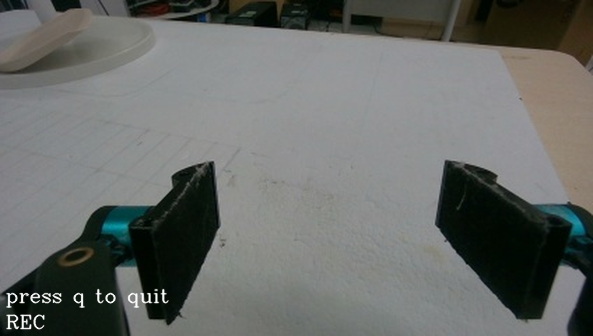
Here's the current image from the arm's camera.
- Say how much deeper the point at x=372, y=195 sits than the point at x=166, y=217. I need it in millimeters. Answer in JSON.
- {"answer_mm": 105}
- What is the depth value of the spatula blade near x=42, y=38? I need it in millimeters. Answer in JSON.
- {"answer_mm": 304}
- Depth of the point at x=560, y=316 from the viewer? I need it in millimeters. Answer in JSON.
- {"answer_mm": 121}
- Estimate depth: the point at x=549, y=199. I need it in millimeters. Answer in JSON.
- {"answer_mm": 169}
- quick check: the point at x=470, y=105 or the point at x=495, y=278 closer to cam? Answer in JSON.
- {"answer": "point at x=495, y=278"}
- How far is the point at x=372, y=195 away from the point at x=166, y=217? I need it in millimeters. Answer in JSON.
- {"answer_mm": 128}
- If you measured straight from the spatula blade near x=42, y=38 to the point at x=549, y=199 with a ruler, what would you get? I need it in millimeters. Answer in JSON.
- {"answer_mm": 444}
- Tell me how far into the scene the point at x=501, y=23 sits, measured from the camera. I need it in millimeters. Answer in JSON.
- {"answer_mm": 1826}
